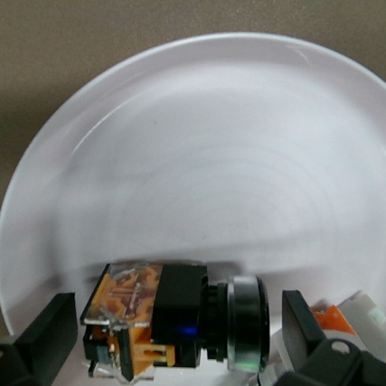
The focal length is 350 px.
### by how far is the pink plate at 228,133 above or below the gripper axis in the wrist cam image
7.7 cm up

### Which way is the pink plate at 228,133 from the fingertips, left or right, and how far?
2.1 cm to the right

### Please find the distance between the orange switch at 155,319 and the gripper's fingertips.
4.2 cm

